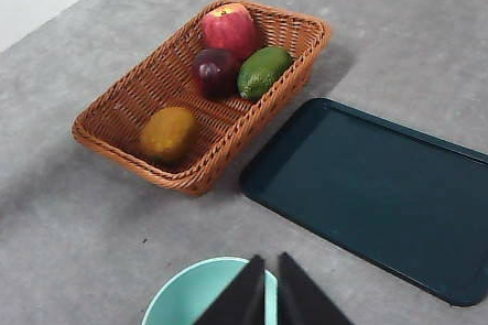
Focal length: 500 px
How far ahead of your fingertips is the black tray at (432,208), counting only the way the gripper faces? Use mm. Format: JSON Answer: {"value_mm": 322}
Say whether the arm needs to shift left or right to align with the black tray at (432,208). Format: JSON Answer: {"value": "right"}
